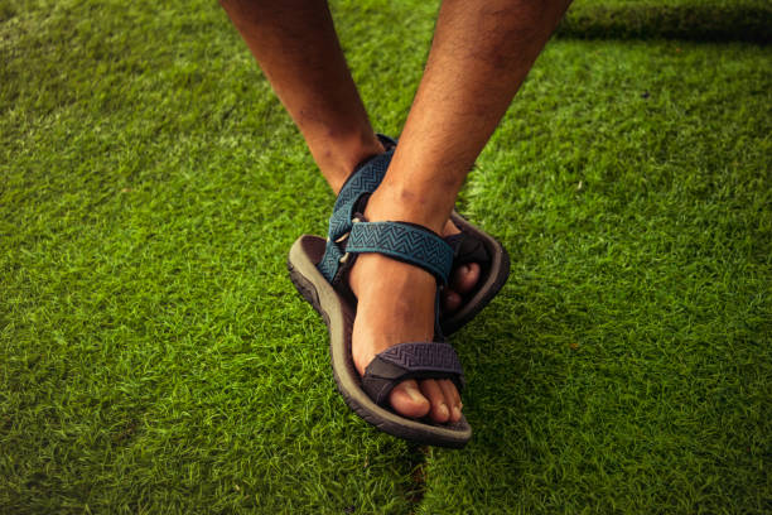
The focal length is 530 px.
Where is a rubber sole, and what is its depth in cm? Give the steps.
Location: (342, 354)
Edges: (289, 253), (428, 444)
Size in pixels = sqrt((428 - 289)^2 + (444 - 253)^2) = 236 px
Real size ≈ 21.7 cm
Depth = focal length * real size / size in pixels = 530 * 21.7 / 236 = 48.7 cm
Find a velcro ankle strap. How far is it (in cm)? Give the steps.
Location: (403, 245)
Edges: (351, 230), (452, 259)
Size in pixels = sqrt((452 - 351)^2 + (259 - 230)^2) = 105 px
Real size ≈ 9.3 cm
Depth = focal length * real size / size in pixels = 530 * 9.3 / 105 = 46.9 cm
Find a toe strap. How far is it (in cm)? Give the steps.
Location: (410, 367)
Edges: (362, 379), (457, 356)
Size in pixels = sqrt((457 - 362)^2 + (379 - 356)^2) = 98 px
Real size ≈ 8.2 cm
Depth = focal length * real size / size in pixels = 530 * 8.2 / 98 = 44.3 cm
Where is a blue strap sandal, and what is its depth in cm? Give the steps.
Location: (341, 312)
Edges: (341, 193), (421, 443)
Size in pixels = sqrt((421 - 341)^2 + (443 - 193)^2) = 262 px
Real size ≈ 23.4 cm
Depth = focal length * real size / size in pixels = 530 * 23.4 / 262 = 47.3 cm
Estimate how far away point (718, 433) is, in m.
0.498
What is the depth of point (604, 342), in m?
0.566
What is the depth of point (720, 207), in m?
0.667
